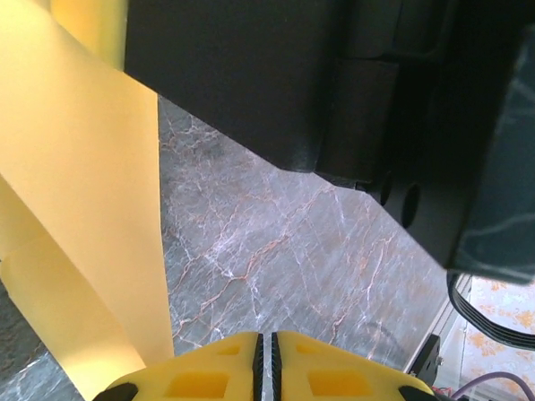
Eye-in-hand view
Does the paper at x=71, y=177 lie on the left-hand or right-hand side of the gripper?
Left

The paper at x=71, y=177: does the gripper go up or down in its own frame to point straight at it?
Up

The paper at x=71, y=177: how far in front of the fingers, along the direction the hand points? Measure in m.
0.014 m

